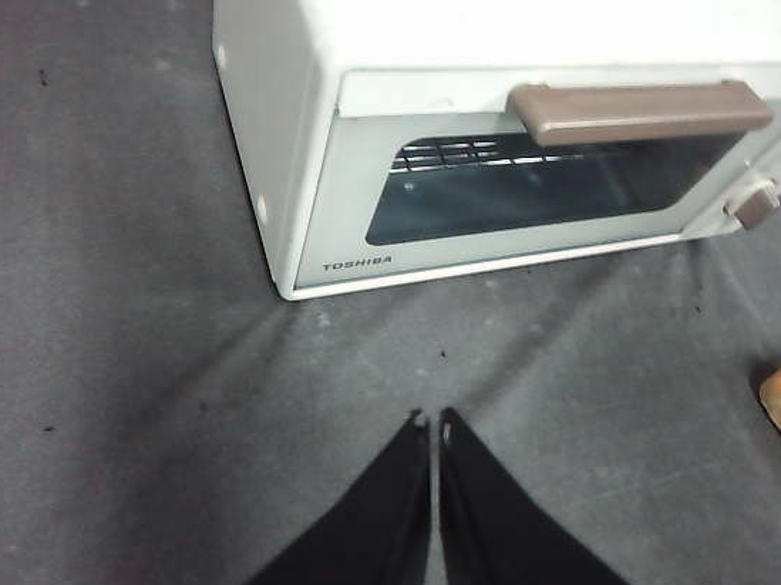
Shifting the gripper to the camera's right: is that moving closer to the beige handle? Format: JSON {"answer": "yes"}
If the gripper moved a little to the right in this view, would it get closer to the beige handle? Format: JSON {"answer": "yes"}
